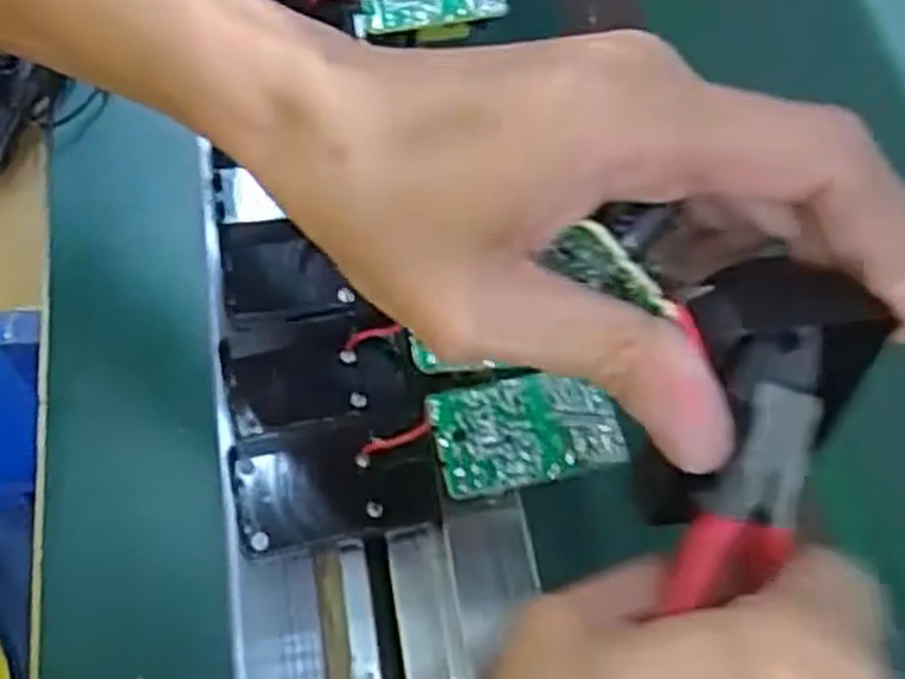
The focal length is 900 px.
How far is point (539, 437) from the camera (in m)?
0.314
